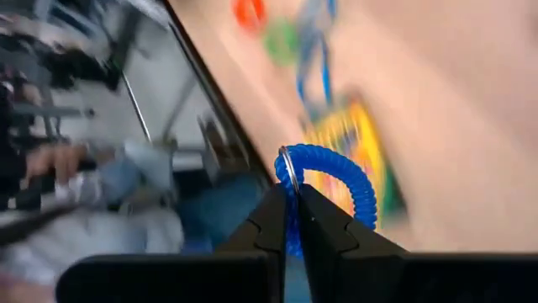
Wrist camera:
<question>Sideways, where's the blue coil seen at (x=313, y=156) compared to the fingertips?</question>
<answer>Right: 0.7 centimetres.</answer>
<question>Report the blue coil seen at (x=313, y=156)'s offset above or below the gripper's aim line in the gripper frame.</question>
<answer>Up: 1.5 centimetres.</answer>
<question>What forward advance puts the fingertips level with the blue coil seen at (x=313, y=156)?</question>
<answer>Around 0.5 centimetres.</answer>
